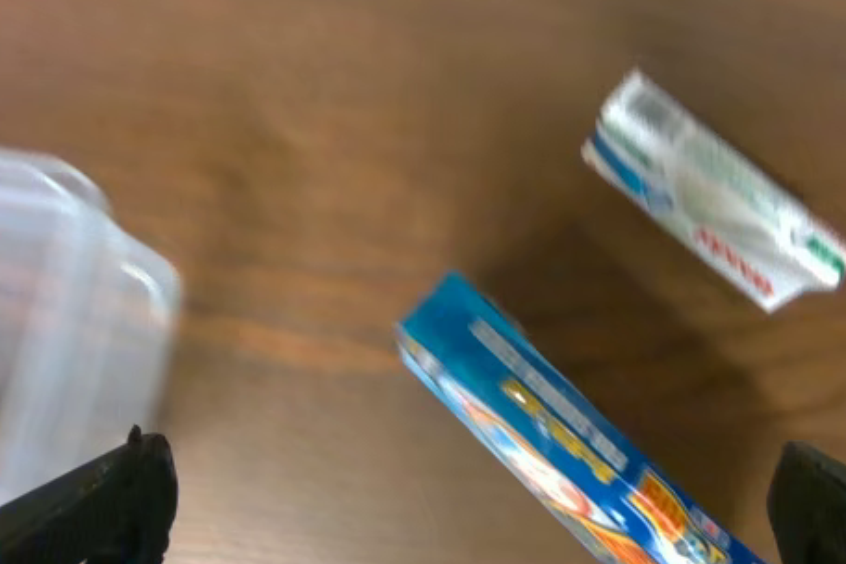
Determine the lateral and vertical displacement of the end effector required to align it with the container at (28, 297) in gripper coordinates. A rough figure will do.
left: 0.21 m, then down: 0.06 m
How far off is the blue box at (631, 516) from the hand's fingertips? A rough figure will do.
0.09 m
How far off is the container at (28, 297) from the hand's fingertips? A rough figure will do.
0.27 m
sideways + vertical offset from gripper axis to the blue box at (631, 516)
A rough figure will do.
right: 0.04 m, then down: 0.06 m
